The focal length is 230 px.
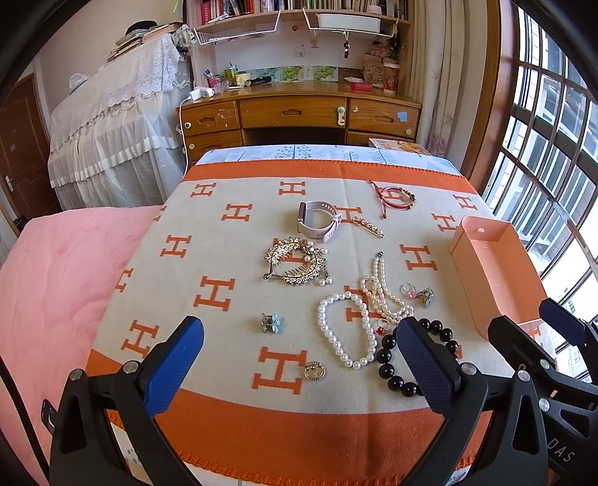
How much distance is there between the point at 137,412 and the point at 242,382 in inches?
6.54

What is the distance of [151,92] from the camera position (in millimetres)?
811

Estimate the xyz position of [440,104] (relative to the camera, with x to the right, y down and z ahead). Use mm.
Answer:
(631, -657, 704)

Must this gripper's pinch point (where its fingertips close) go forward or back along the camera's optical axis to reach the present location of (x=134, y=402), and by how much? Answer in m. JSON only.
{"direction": "back", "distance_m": 0.085}

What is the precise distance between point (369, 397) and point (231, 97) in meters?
1.15

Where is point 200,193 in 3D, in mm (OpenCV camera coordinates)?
(-185, -114, 400)

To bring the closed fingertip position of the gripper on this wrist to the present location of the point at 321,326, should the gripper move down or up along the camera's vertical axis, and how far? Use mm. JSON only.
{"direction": "down", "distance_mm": 39}

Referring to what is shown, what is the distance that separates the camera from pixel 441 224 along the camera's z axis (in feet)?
1.06

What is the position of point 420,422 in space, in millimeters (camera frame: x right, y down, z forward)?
(115, 158, 149)

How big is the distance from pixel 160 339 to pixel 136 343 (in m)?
0.04

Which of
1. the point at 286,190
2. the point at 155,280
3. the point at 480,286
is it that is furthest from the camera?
the point at 286,190

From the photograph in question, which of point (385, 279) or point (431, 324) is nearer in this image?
point (431, 324)

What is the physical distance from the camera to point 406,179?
41.1 cm

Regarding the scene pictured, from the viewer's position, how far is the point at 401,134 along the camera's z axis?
34.87 inches

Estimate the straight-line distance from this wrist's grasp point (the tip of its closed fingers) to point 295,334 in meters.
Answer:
0.10

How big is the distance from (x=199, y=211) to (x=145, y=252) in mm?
117

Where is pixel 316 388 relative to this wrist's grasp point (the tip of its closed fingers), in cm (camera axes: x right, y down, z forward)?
(1.8, 8.8, 5.4)

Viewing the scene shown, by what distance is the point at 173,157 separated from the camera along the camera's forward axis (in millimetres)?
1070

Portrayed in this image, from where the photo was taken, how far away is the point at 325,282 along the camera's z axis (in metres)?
0.26

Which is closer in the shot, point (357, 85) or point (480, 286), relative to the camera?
point (480, 286)

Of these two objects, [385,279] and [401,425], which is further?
[385,279]

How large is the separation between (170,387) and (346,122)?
3.549ft

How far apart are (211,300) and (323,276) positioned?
0.13 meters

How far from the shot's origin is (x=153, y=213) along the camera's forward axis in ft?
1.97

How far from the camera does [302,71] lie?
111.6cm

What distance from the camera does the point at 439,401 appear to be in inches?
2.30

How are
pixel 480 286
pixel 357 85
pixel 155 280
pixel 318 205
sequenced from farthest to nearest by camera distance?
pixel 357 85 → pixel 318 205 → pixel 155 280 → pixel 480 286
